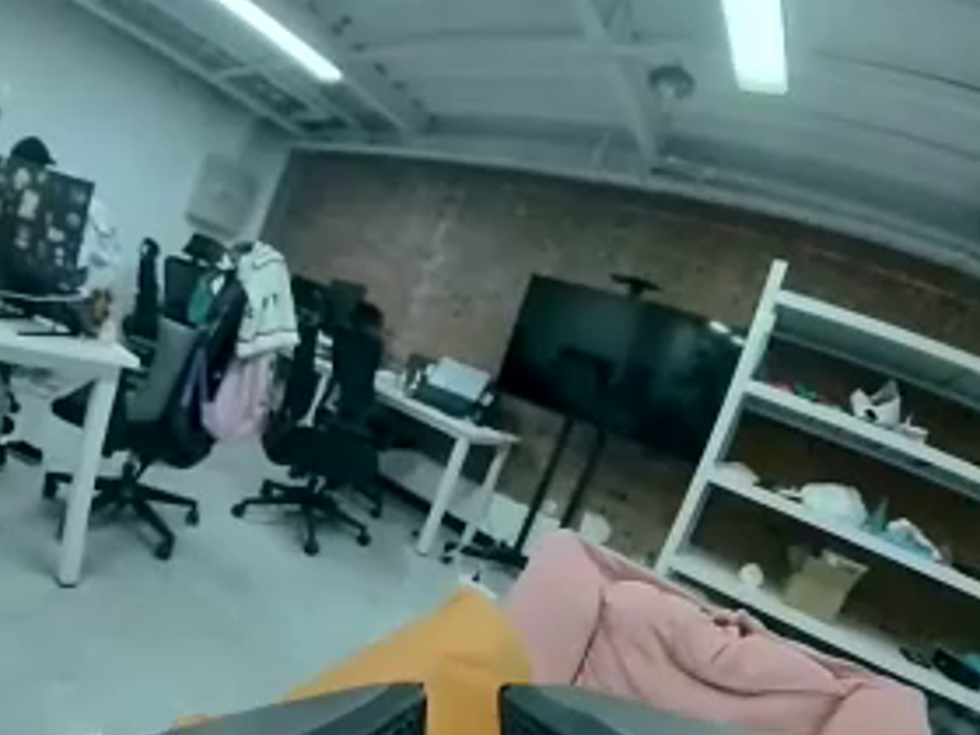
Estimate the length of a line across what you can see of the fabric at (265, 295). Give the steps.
Actual span ~ 38.0 cm
Opposite edges: (264, 246), (268, 354)
Span in the image = sqrt((268 - 264)**2 + (354 - 246)**2) = 108 px
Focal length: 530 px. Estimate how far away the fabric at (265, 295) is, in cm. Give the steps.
Distance from the camera = focal length * actual span / span in the image = 530 * 38.0 / 108 = 186.5 cm
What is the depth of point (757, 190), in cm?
268.3
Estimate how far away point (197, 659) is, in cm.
137.7
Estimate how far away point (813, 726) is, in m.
0.612
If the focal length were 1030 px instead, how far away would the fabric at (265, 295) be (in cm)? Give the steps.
Distance from the camera = focal length * actual span / span in the image = 1030 * 38.0 / 108 = 362.4 cm
